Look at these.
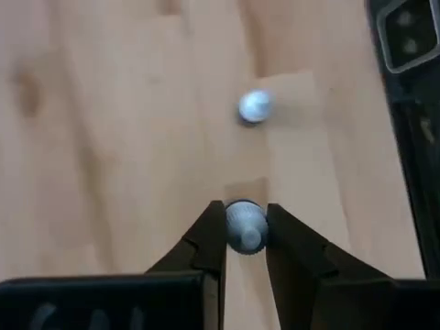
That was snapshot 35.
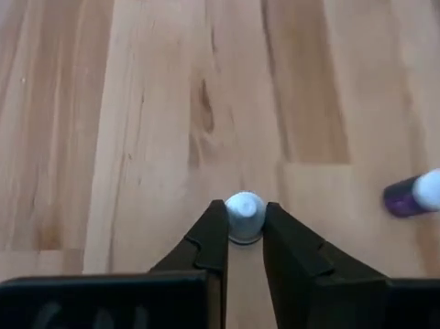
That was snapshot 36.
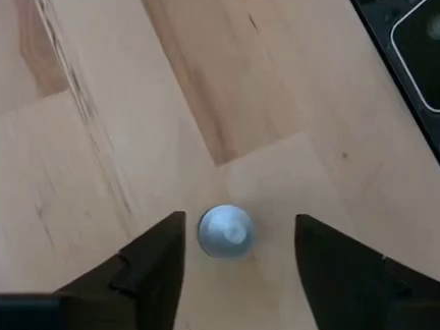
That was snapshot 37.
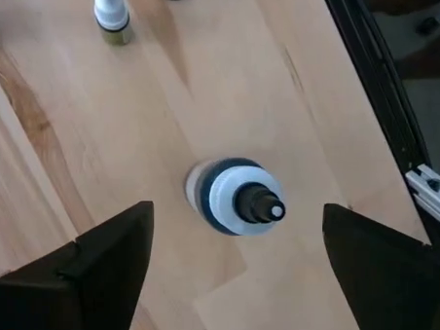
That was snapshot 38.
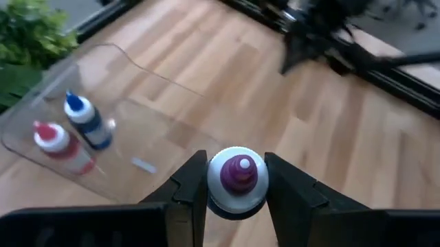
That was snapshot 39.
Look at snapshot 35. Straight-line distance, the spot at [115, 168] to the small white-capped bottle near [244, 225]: 138 mm.
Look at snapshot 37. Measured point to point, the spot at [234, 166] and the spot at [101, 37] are 83 mm apart.
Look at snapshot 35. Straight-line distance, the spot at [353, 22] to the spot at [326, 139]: 89 mm.
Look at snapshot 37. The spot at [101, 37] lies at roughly 147 mm from the camera.
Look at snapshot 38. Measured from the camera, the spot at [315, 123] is 225 mm away.
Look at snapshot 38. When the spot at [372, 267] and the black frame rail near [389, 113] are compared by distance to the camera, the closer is the spot at [372, 267].
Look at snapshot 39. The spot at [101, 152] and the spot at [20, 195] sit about 106 mm from each other.
